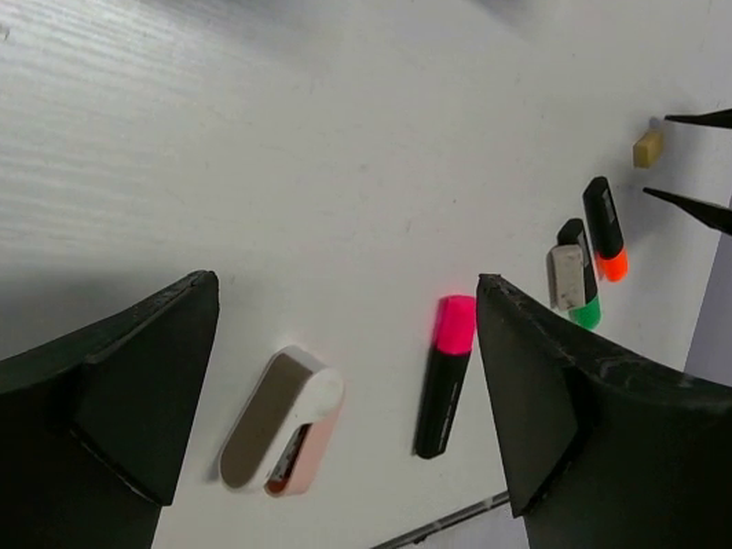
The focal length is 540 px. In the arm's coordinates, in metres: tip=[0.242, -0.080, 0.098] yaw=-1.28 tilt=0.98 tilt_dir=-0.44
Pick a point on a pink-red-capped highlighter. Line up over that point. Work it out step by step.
Pink-red-capped highlighter: at (443, 373)
Spot straight below the gripper: (195, 232)
Offset right in the image ≈ 0.149 m
Offset up in the image ≈ -0.111 m
Image right, in the arm's axes = (cos(yaw), sin(yaw)) = (cos(-1.28), sin(-1.28)) = (0.287, -0.958)
Image up, in the arm's axes = (-sin(yaw), cos(yaw)) = (0.958, 0.287)
Move = offset right × image right + offset up × image up = 0.149 × (0.287, -0.958) + (-0.111) × (0.958, 0.287) = (-0.064, -0.175) m
Goal = tip + move = (0.242, -0.080) + (-0.064, -0.175) = (0.178, -0.255) m
Length of the move = √((-0.064)² + (-0.175)²) = 0.186 m
Lined up before moving (within 0.02 m)? 0.186 ≥ 0.02, so no
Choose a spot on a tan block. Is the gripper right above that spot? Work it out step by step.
Tan block: at (648, 149)
Spot straight below the gripper: (195, 232)
Offset right in the image ≈ 0.416 m
Offset up in the image ≈ 0.009 m
Image right, in the arm's axes = (cos(yaw), sin(yaw)) = (cos(-1.28), sin(-1.28)) = (0.287, -0.958)
Image up, in the arm's axes = (-sin(yaw), cos(yaw)) = (0.958, 0.287)
Move = offset right × image right + offset up × image up = 0.416 × (0.287, -0.958) + 0.009 × (0.958, 0.287) = (0.128, -0.396) m
Goal = tip + move = (0.242, -0.080) + (0.128, -0.396) = (0.370, -0.476) m
Length of the move = √(0.128² + (-0.396)²) = 0.416 m
Lined up (within 0.02 m)? 0.416 ≥ 0.02, so no
